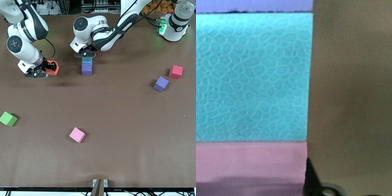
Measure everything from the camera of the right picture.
how far is the hand from the mauve-pink block at pixel (240, 169) at the finger tips
(in meters) A rough figure will do. Reply in plain English.
Answer: 0.05 m away.
For the hand to aim right at the light blue block at pixel (240, 77), up or down according to its camera? Reply in plain English.
Answer: Up from the camera's view.
